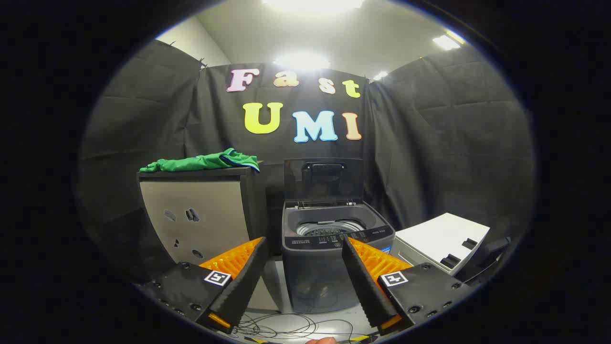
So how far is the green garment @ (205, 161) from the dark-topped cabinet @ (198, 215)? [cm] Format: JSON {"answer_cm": 16.0}
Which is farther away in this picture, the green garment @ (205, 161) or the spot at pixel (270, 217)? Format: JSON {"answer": "spot at pixel (270, 217)"}
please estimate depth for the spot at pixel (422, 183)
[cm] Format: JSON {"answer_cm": 85.7}
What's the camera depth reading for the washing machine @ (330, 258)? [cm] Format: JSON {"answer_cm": 37.3}
